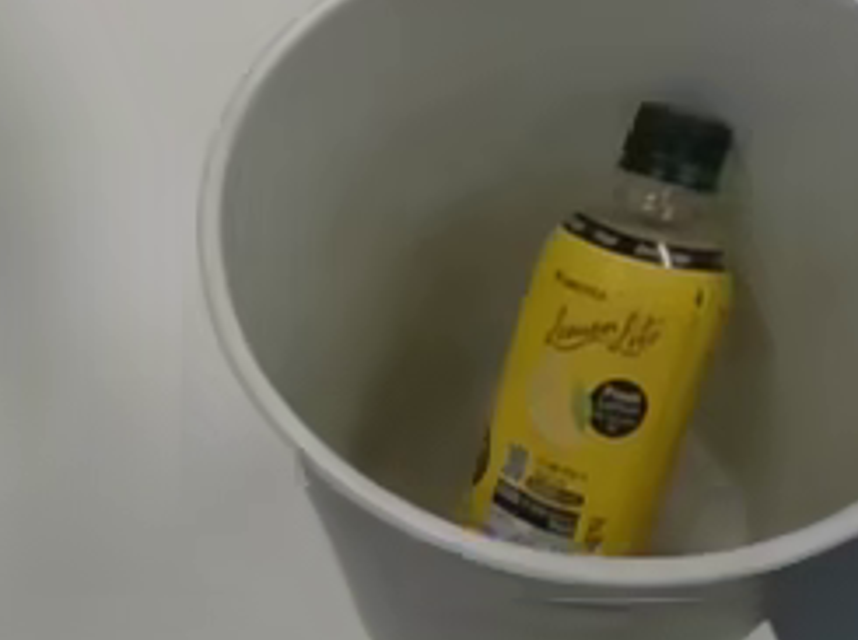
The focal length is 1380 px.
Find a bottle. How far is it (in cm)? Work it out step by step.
Pixel: (604, 368)
Endpoints: (523, 301), (706, 362)
Size in the image = sqrt((706 - 523)^2 + (362 - 301)^2) = 193 px
Actual size: about 6.0 cm
Distance from the camera = focal length * actual size / size in the image = 1380 * 6.0 / 193 = 42.9 cm
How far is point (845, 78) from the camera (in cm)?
39.4
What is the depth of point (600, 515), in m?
0.44
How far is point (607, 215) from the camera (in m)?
0.43
